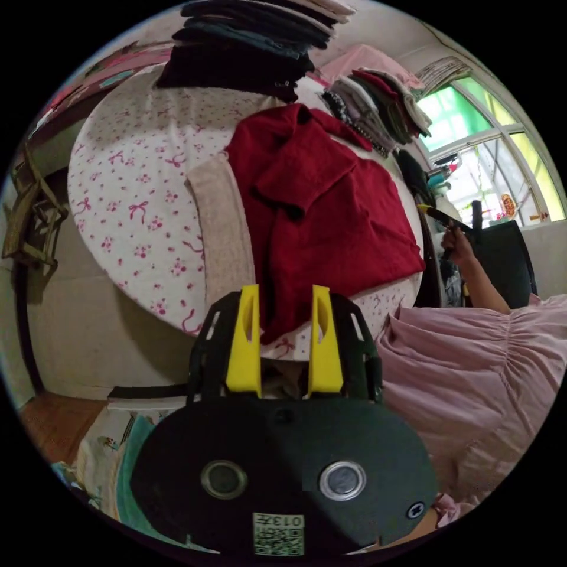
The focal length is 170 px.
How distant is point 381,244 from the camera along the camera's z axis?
309 millimetres

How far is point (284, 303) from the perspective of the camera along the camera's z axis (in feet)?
0.570

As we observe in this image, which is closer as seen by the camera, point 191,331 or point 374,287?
point 191,331

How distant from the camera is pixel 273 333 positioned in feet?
0.567

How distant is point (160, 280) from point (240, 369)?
126 mm

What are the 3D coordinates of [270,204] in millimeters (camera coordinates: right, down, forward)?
(-17, -101, 185)

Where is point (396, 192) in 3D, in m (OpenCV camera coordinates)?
(0.385, -0.329, 0.442)

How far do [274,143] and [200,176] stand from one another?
129mm

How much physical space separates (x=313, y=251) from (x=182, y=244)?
156mm

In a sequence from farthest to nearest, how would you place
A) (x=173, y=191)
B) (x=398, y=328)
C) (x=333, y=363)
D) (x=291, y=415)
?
1. (x=398, y=328)
2. (x=173, y=191)
3. (x=333, y=363)
4. (x=291, y=415)

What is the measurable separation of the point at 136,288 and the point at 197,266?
66 millimetres

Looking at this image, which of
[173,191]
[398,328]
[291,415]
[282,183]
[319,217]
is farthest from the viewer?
[398,328]

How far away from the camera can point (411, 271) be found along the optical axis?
1.232 ft

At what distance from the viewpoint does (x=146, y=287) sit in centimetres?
12.5

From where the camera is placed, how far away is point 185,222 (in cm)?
14.8

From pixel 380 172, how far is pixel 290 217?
0.449 meters

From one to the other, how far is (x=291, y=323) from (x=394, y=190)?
57.7 centimetres

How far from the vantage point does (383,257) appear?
0.303m

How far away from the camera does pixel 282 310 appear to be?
17.3 centimetres

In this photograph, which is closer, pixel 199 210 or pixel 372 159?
pixel 199 210

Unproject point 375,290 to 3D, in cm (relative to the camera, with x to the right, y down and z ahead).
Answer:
(17.6, 0.6, 29.8)

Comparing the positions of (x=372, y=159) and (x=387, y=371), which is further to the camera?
(x=372, y=159)

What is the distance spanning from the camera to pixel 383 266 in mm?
295
